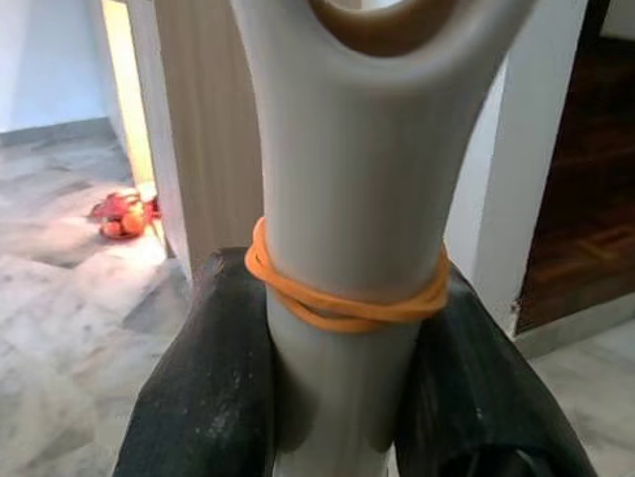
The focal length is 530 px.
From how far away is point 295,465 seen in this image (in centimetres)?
8.2

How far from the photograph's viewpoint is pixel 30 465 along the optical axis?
98.5cm

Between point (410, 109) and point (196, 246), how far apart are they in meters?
1.241

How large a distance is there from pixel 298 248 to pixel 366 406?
2.6 cm

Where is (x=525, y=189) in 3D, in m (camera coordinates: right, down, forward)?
(0.377, -0.090, 0.984)

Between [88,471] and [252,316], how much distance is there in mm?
1089

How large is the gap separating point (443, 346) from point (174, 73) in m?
1.088

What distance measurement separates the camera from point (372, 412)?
7.3 centimetres

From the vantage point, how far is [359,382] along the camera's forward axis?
6.7 cm

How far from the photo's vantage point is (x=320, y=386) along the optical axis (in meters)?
0.069

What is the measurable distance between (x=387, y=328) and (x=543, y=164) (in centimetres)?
100.2

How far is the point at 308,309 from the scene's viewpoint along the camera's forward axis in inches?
2.45

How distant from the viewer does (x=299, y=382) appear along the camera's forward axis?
6.9 centimetres

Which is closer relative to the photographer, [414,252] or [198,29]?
[414,252]

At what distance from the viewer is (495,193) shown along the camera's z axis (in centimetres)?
96.0

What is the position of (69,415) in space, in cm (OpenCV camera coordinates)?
(-52.8, 37.6, 109.7)

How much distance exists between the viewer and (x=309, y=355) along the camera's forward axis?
0.215ft

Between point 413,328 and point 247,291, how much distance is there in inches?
0.92

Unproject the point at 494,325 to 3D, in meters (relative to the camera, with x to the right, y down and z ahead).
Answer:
(0.024, 0.012, 0.074)

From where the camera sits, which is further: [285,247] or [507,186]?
[507,186]

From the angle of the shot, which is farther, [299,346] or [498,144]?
[498,144]
